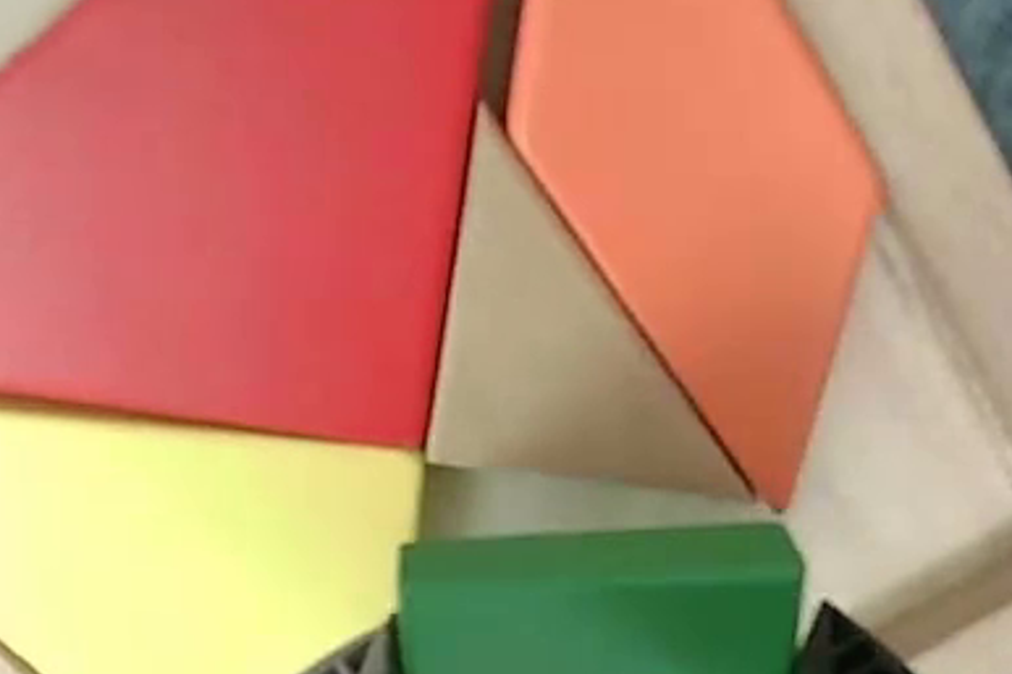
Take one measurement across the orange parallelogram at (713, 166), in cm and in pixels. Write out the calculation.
Actual span ≈ 2.5 cm
Endpoints: (580, 240), (835, 99)
Apparent span = √((835 − 580)² + (240 − 99)²) = 291 px
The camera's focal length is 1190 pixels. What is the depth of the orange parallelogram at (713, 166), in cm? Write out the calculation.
Depth = focal length × actual span ÷ apparent span = 1190 × 2.5 ÷ 291 = 10.2 cm
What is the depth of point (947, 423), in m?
0.12
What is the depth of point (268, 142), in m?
0.10
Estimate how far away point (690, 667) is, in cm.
11.0
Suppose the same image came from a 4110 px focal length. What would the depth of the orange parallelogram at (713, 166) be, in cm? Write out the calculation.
Depth = focal length × actual span ÷ apparent span = 4110 × 2.5 ÷ 291 = 35.3 cm
